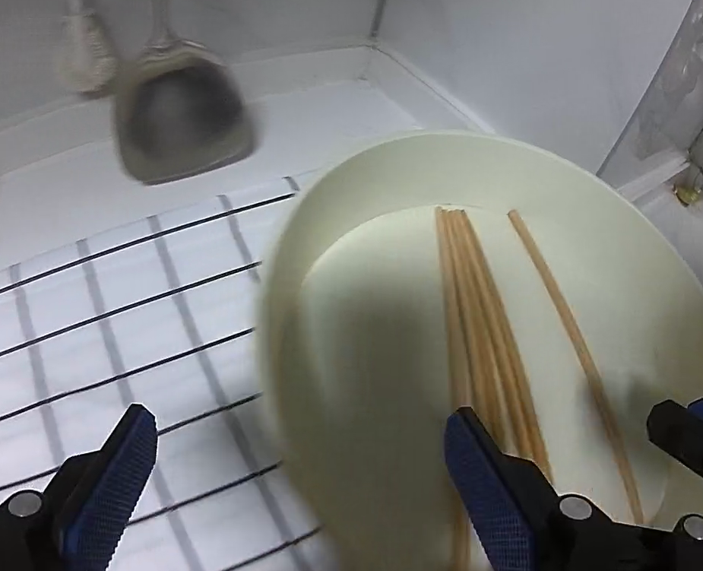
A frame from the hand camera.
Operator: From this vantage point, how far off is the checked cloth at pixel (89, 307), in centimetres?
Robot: 23.8 cm, roughly.
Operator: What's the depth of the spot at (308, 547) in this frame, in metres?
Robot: 0.198 m, roughly.
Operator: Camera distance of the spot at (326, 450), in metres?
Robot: 0.205 m or so.
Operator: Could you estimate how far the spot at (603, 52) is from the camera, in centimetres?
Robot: About 25.0 cm from the camera.
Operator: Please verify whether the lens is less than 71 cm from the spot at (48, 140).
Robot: yes
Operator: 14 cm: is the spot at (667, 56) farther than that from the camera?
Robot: yes
